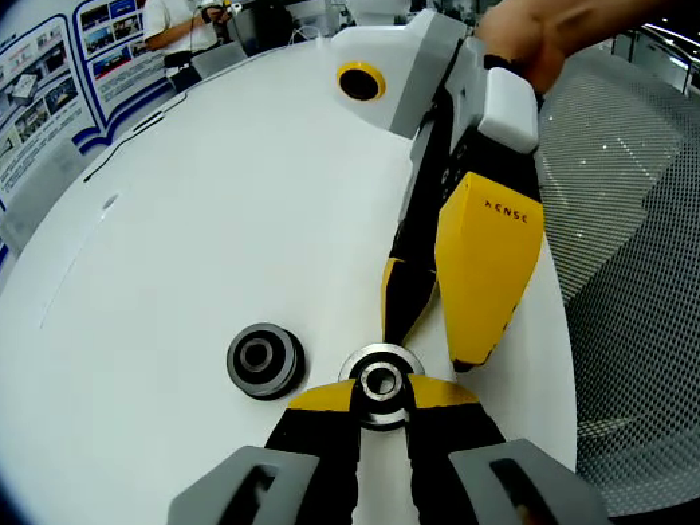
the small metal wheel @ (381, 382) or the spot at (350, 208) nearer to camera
The small metal wheel @ (381, 382)
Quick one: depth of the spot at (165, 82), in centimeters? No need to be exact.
168 centimeters
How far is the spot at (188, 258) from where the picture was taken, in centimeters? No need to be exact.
23 centimeters
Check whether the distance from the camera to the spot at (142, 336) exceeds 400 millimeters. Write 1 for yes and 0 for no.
0
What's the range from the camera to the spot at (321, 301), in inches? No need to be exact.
7 inches
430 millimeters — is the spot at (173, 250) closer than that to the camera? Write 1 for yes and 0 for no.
1
